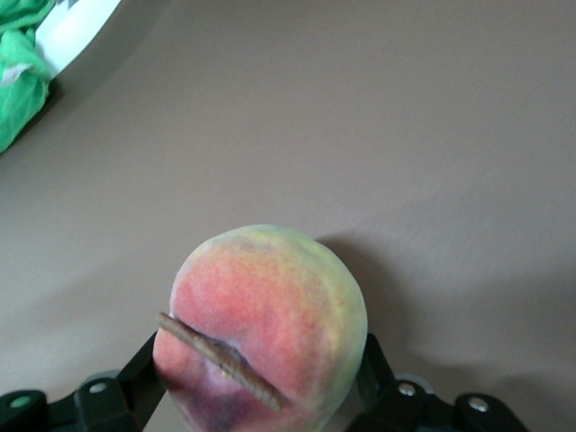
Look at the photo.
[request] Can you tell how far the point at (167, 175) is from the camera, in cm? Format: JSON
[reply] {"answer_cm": 24.0}
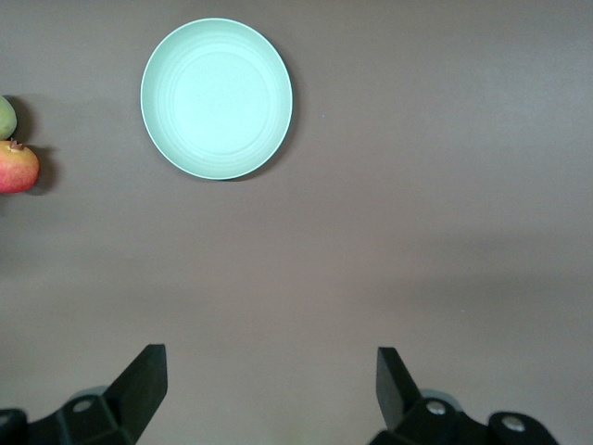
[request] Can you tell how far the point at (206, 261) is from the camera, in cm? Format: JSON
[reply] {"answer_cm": 59.5}
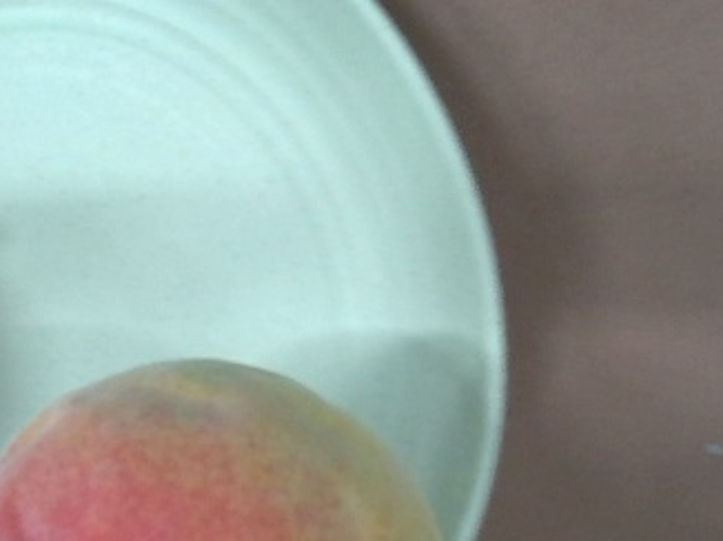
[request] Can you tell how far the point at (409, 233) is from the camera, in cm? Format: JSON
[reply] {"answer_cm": 18.8}
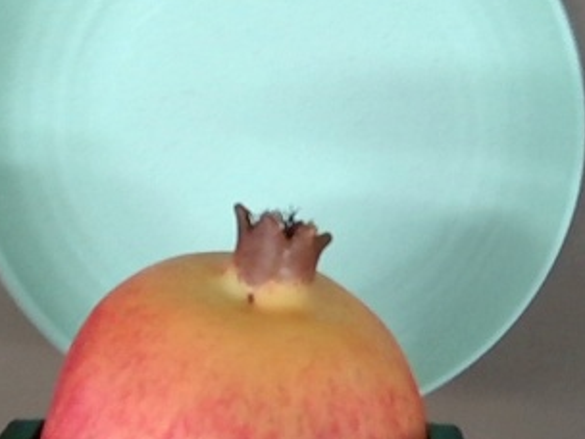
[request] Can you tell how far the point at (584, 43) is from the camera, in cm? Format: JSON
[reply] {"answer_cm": 27.5}
